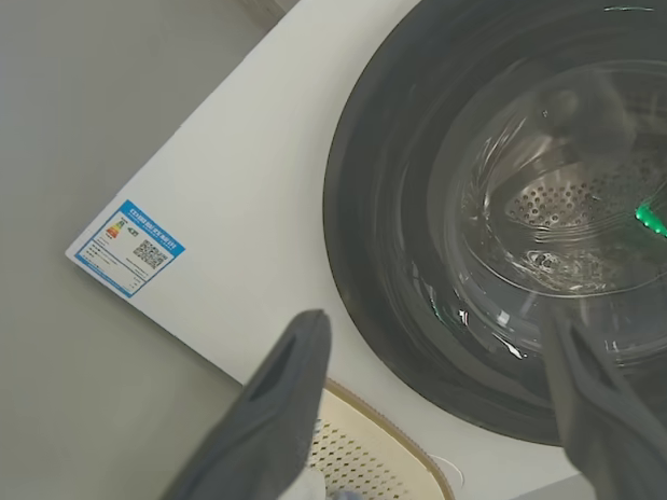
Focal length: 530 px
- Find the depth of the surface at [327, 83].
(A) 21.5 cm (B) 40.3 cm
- (B)
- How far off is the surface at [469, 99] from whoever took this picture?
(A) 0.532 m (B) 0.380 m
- (B)
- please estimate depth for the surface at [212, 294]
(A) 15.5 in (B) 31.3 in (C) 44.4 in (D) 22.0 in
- (D)
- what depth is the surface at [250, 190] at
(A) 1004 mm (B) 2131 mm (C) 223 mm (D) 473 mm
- (D)
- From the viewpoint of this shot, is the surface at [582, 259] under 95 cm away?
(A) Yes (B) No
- (A)
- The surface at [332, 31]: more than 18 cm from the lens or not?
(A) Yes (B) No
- (A)
